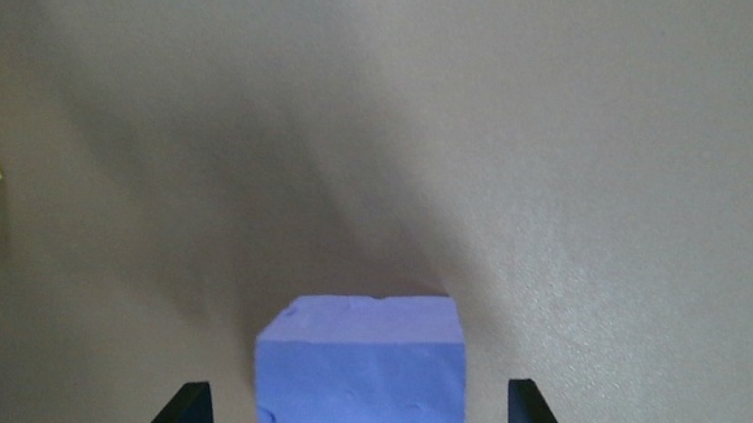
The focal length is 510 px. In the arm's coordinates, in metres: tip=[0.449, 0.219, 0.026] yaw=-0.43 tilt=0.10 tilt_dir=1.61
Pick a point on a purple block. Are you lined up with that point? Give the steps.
Purple block: at (362, 410)
Going straight down, the gripper lands at: (361, 387)
Offset right in the image ≈ 0.003 m
Offset up in the image ≈ 0.003 m
Image right, in the arm's axes = (cos(yaw), sin(yaw)) = (cos(-0.43), sin(-0.43)) = (0.909, -0.417)
Image up, in the arm's axes = (-sin(yaw), cos(yaw)) = (0.417, 0.909)
Move = offset right * image right + offset up * image up = 0.003 * (0.909, -0.417) + 0.003 * (0.417, 0.909) = (0.004, 0.001) m
Target = tip + move = (0.449, 0.219) + (0.004, 0.001) = (0.453, 0.220) m
Length of the move = sqrt(0.004^2 + 0.001^2) = 0.004 m
Lined up (within 0.02 m)? 0.004 < 0.02, so yes
